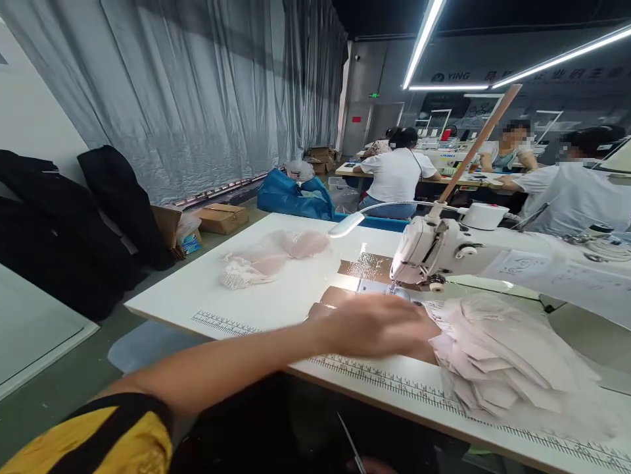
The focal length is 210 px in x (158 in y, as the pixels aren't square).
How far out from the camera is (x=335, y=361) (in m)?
0.295

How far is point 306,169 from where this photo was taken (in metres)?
3.470

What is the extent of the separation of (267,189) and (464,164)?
0.663 m

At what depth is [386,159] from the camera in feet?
4.317

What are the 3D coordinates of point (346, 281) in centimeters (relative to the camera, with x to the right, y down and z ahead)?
(6.5, 12.7, 44.9)

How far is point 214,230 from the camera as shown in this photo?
1825 mm

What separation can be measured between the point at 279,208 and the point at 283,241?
264 millimetres

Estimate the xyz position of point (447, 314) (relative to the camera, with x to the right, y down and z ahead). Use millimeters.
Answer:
(218, 171, 351)

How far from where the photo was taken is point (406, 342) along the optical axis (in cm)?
23.5

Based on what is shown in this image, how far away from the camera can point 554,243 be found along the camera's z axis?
0.255 m

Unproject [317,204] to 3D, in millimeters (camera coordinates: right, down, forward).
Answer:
(7, -165, 782)

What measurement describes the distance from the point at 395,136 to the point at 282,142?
8.352 feet

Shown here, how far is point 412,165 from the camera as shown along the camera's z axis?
4.172 feet

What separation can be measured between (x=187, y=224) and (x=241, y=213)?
616 millimetres

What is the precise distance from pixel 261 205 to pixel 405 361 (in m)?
0.696

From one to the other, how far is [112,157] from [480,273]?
155.1 cm

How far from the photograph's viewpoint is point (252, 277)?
41.5 cm

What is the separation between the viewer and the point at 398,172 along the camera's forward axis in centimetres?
128.8
